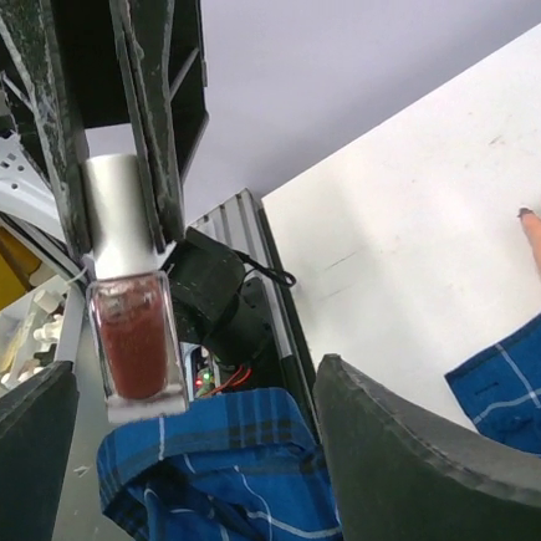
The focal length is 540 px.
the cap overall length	1.1 inches.
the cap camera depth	5.1 inches.
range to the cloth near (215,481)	12.8 inches.
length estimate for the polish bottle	2.5 inches.
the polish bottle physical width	0.8 inches.
